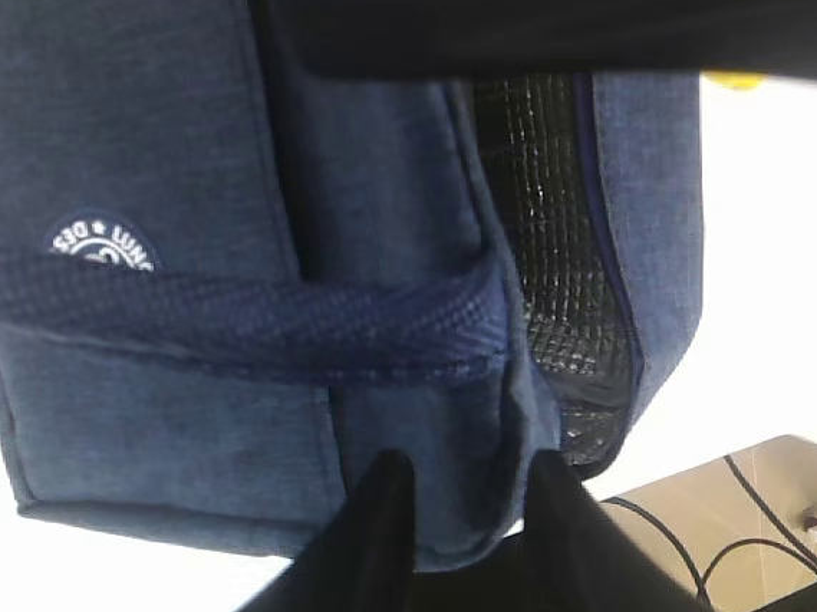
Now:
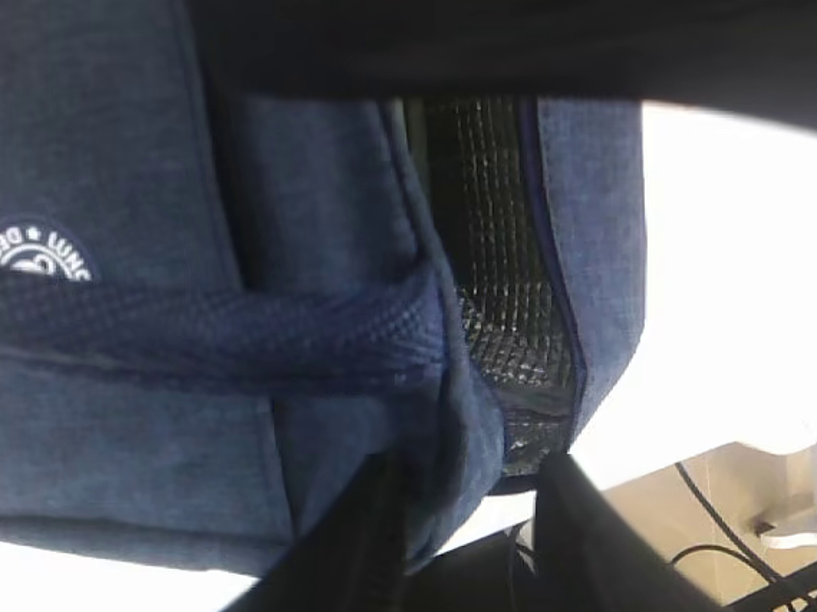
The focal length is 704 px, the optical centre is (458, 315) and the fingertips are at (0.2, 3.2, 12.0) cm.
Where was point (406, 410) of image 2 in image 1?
[468, 401]
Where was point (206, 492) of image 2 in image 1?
[264, 479]
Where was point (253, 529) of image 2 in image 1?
[311, 516]
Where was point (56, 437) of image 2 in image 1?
[121, 424]
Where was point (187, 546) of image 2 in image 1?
[247, 532]
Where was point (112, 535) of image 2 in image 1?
[175, 520]
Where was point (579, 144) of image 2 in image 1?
[635, 130]
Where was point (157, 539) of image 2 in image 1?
[218, 525]
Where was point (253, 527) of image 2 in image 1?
[311, 514]
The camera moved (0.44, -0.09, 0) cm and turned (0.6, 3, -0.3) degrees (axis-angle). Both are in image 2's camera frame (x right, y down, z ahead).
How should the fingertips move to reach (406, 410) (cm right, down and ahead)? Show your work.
In image 1: (468, 401)
Lens distortion: small
Without the rotation = (468, 401) rotated by (-0.6, -3, 0.3) degrees = (431, 409)
Disparity in x = 431 − 406 = 25 px
Pixels from centre = 431 − 458 = -27 px
Depth = (focal length × move right − pixels from centre × move ahead) / disparity = (704 × 0.44 − (-27) × 0) / 25 = (309.76 − 0) / 25 = 309.76 / 25 = 12.4 cm
Right of the camera = (x − centre x) × depth / focal length = (406 − 458) × 12.4 / 704 = -0.9 cm
Down from the camera = (y − centre y) × depth / focal length = (410 − 315) × 12.4 / 704 = 1.7 cm
Offset = (right, down, depth) − fingertips = (-0.9, 1.7, 12.4) − (0.2, 3.2, 12.0) = (-1.1, -1.5, 0.4) cm
Would the fingertips close on that exact spot? maybe
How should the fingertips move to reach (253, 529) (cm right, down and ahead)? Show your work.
In image 1: (311, 516)
Lens distortion: small, but the parallax is too slight for a reliable depth
Depth ≈ 17.1 cm
Right of the camera = (x − centre x) × depth / focal length = (253 − 458) × 17.1 / 704 = -5.0 cm
Down from the camera = (y − centre y) × depth / focal length = (529 − 315) × 17.1 / 704 = 5.2 cm
Offset = (right, down, depth) − fingertips = (-5.0, 5.2, 17.1) − (0.2, 3.2, 12.0) = (-5.2, 2.0, 5.1) cm
Would the fingertips close on that exact spot? no
